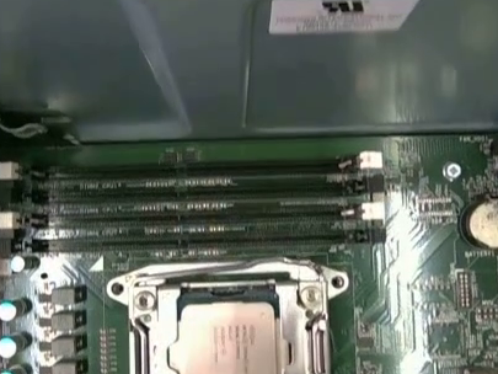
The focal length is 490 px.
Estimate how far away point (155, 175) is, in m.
0.21
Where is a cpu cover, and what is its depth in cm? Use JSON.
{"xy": [311, 345], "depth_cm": 20.1}
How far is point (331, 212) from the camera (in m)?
0.21
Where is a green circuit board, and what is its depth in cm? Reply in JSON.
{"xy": [423, 319], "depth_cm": 20.8}
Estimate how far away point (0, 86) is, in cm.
15.0
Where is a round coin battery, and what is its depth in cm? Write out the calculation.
Pixel: (490, 223)
Opposite edges: (482, 247), (494, 198)
Size in the image = √((494 - 482)² + (247 - 198)²) = 50 px
True size ≈ 2.2 cm
Distance = focal length × true size / size in the image = 490 × 2.2 / 50 = 21.6 cm
